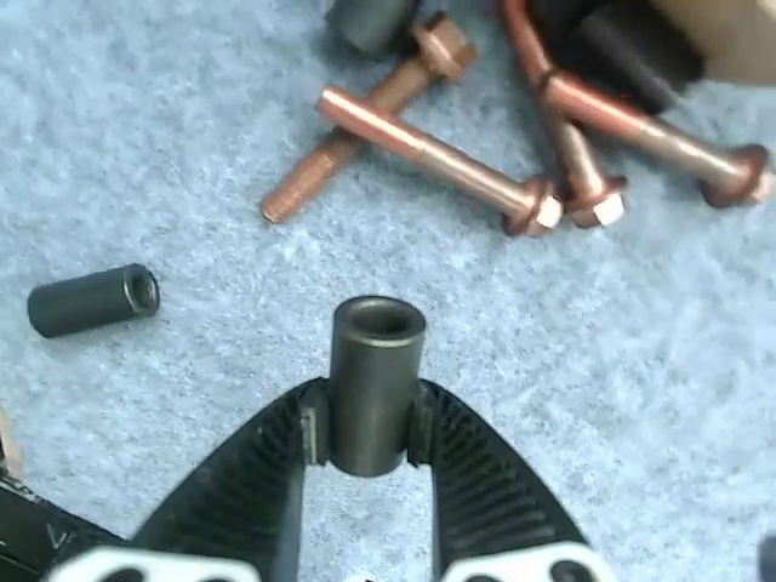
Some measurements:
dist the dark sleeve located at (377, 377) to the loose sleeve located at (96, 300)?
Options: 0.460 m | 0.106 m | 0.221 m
0.106 m
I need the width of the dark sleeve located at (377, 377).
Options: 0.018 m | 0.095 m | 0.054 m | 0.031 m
0.018 m
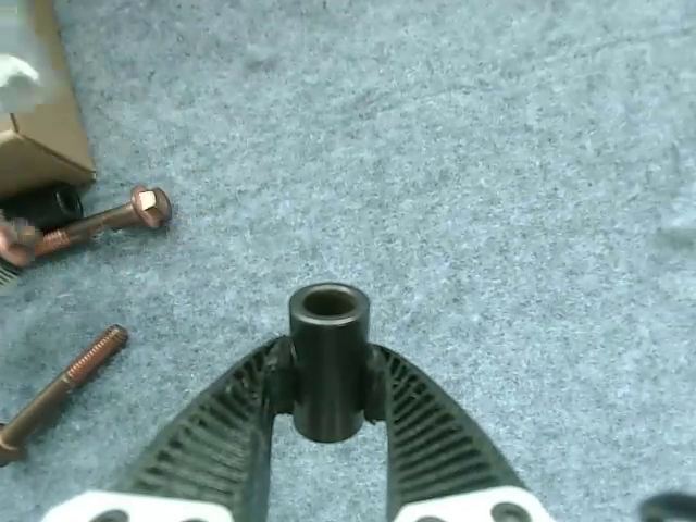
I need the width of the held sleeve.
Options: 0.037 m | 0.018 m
0.018 m
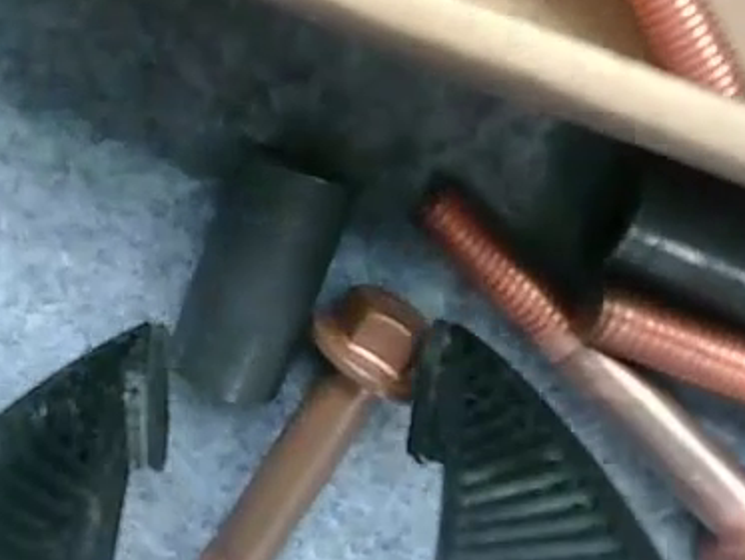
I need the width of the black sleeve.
0.017 m.
